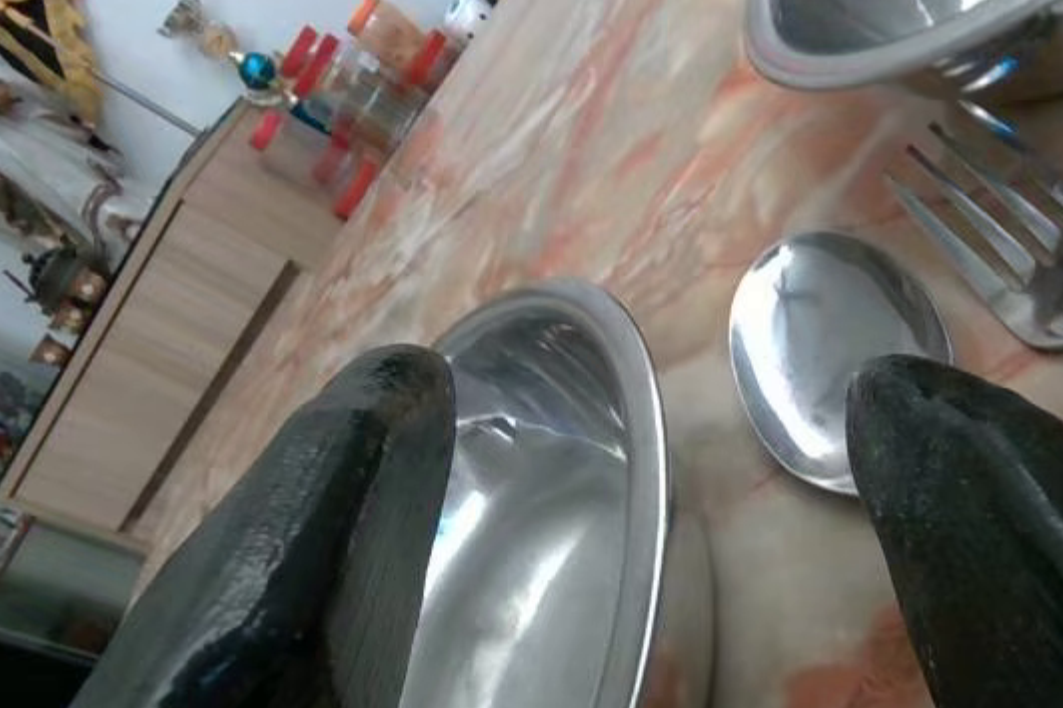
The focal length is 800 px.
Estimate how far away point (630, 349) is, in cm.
14.3
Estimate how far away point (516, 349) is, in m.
0.188
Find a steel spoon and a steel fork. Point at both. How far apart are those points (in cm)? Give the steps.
Steel spoon: at (834, 357), depth ≈ 14.2 cm
Steel fork: at (1054, 285), depth ≈ 12.8 cm
Difference across the image ≈ 3.4 cm
Depth difference = 14.2 - 12.8 = 1.4 cm
Straight-line distance = √(difference across the image² + depth difference²) = √(3.4² + 1.4²) = 3.7 cm
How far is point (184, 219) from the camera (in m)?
1.075
